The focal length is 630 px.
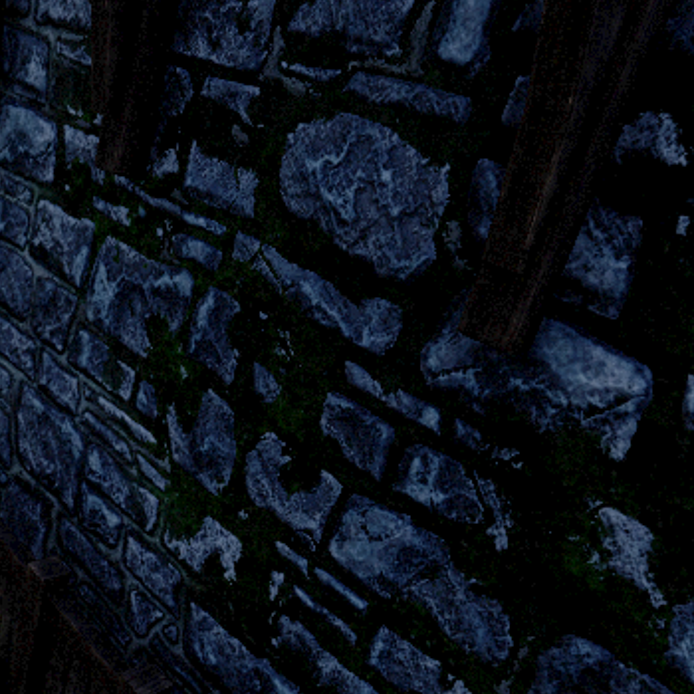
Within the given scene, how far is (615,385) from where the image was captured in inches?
74.9

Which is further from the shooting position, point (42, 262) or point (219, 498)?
point (42, 262)

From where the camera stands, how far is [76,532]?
12.6 ft

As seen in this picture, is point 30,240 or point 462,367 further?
point 30,240

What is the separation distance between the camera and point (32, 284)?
4.08 m

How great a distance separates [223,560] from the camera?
9.92 feet

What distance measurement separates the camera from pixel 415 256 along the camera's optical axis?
234 cm

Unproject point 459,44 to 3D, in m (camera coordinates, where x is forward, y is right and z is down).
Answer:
(2.24, 0.38, -1.01)

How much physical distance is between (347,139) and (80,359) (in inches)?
85.4

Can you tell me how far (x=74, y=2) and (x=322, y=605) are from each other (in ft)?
11.2

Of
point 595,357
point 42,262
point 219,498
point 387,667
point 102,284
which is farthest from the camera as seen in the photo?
point 42,262

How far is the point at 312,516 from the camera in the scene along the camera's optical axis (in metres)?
2.66

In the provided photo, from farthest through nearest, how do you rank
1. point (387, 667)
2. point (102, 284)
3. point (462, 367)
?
point (102, 284) → point (387, 667) → point (462, 367)

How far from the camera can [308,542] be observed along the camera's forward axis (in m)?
2.68

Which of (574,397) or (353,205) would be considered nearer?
(574,397)

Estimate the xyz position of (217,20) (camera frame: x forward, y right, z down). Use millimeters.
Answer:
(2984, -570, -1424)

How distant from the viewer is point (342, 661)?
257 cm

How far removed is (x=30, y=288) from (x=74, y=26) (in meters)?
1.52

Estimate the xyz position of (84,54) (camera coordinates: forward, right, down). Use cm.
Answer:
(365, -141, -155)

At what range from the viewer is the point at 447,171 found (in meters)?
2.27

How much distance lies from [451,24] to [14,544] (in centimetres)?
355

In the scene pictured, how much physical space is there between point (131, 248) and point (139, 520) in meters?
1.46

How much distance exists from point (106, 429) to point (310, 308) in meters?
1.67
